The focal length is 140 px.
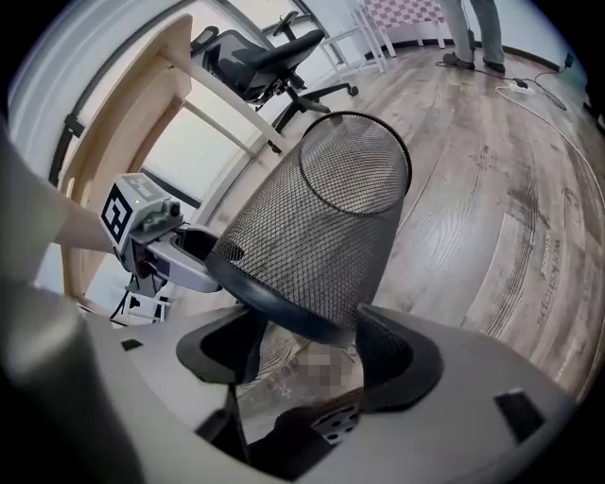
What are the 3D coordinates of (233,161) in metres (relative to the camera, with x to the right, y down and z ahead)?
(-0.624, -0.701, 1.114)

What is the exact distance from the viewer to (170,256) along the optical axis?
0.384 ft

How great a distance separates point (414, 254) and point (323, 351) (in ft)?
0.913

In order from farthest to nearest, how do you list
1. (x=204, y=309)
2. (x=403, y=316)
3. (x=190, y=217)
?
(x=190, y=217)
(x=204, y=309)
(x=403, y=316)

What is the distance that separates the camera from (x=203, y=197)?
1237 mm

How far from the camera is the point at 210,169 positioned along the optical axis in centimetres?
117.1

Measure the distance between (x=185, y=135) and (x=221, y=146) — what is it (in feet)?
1.173

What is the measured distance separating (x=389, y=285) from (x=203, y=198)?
157.8 cm

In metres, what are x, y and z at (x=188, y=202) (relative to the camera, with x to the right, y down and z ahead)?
(-1.091, -0.347, 1.119)

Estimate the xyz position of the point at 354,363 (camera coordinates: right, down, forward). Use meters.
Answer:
(0.100, 0.247, 0.222)

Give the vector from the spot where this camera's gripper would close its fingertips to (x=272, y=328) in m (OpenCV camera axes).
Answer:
(-0.079, 0.196, 0.248)

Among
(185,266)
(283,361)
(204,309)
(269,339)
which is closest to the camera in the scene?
(185,266)

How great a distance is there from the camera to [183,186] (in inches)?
42.78

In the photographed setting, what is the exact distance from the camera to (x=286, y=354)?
30.1 cm

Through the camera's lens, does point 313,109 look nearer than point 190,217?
Yes

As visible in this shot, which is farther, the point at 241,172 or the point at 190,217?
the point at 190,217

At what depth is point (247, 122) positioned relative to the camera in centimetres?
110.9

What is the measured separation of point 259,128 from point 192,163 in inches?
42.39

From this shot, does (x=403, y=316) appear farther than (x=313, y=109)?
No

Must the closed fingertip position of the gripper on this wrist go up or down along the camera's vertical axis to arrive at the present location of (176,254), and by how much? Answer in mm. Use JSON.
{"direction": "up", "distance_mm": 36}

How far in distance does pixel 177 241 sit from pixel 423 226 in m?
0.430

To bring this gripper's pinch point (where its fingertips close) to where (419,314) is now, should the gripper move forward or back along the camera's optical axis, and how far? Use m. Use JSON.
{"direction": "forward", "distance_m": 0.091}

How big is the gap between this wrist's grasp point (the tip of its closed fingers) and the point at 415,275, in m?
0.253

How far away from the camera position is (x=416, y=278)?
22.5 cm

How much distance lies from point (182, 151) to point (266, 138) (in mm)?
783

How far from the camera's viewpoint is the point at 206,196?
118.3cm

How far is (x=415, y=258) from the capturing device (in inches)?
9.40
